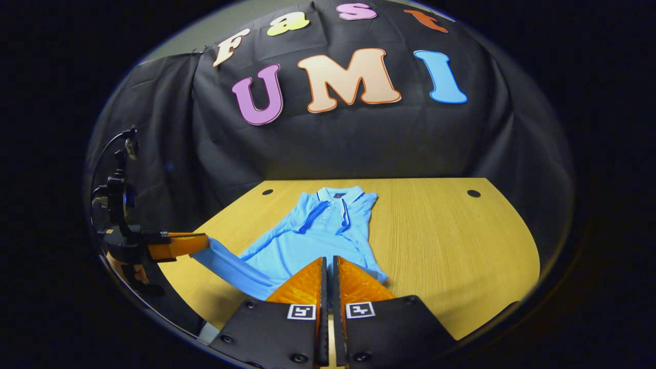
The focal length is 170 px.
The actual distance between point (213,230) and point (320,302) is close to 0.592 metres.
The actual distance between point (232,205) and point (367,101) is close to 0.737 metres.
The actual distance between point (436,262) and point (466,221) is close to 0.184 metres.
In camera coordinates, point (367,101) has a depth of 0.507 metres.
